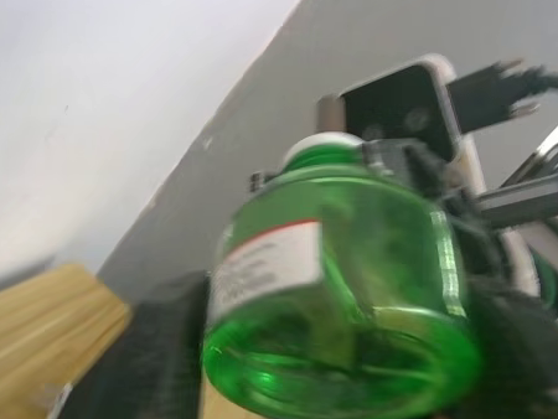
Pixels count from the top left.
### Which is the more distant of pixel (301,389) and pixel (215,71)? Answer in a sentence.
Pixel (215,71) is further.

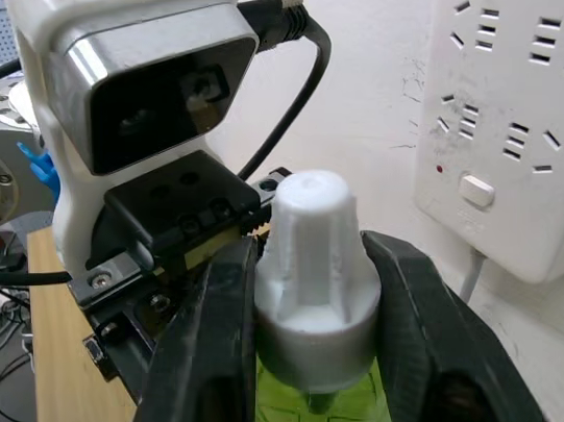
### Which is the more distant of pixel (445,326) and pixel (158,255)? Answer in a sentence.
Pixel (158,255) is further.

